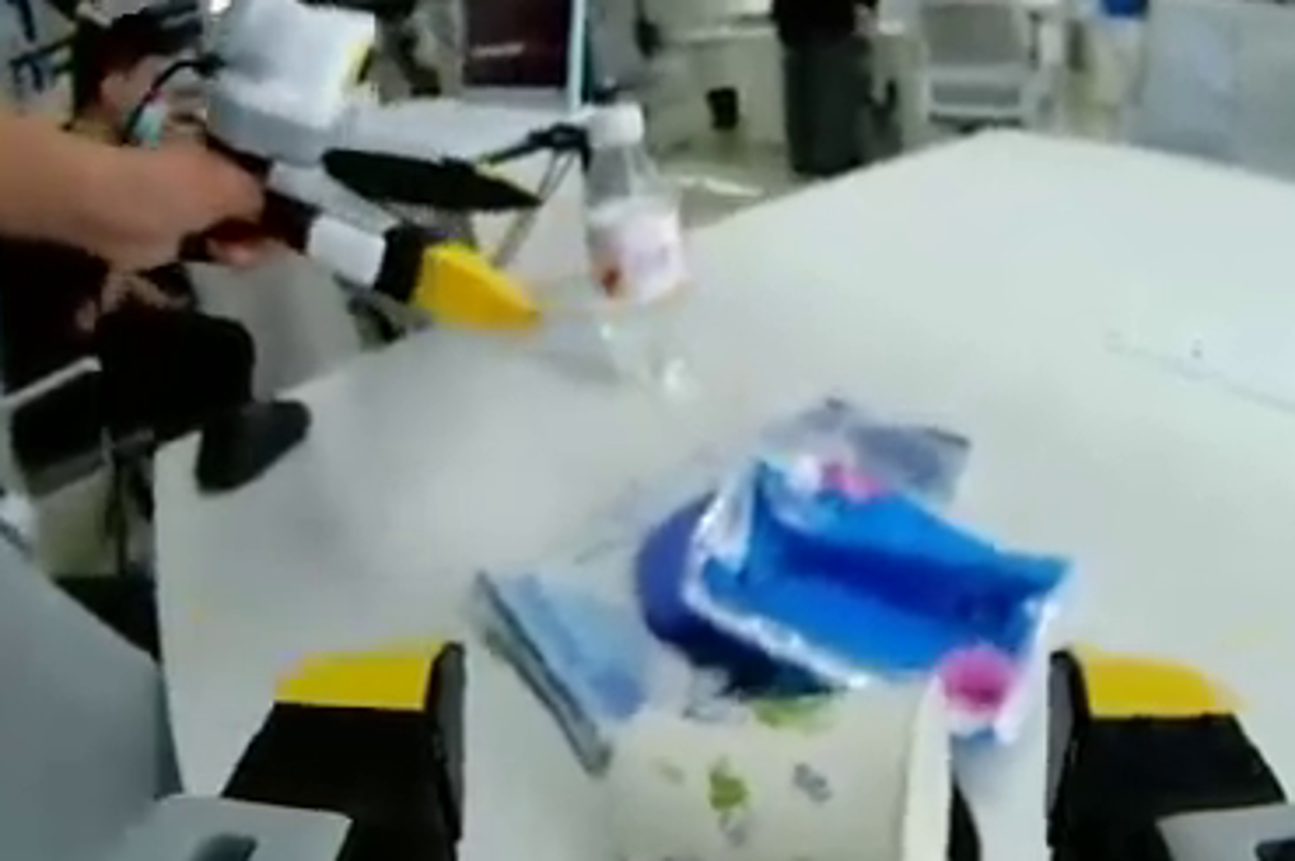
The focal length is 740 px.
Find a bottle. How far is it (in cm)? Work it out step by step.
Location: (635, 253)
Edge pixels: (621, 103), (649, 381)
Apparent size = √((649 − 621)² + (381 − 103)²) = 279 px
Real size ≈ 17.8 cm
Depth = focal length × real size / apparent size = 740 × 17.8 / 279 = 47.2 cm
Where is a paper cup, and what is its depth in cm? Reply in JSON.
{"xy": [806, 806], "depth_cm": 14.3}
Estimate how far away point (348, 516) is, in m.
0.373
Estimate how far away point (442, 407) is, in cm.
47.9
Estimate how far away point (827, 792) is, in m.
0.144
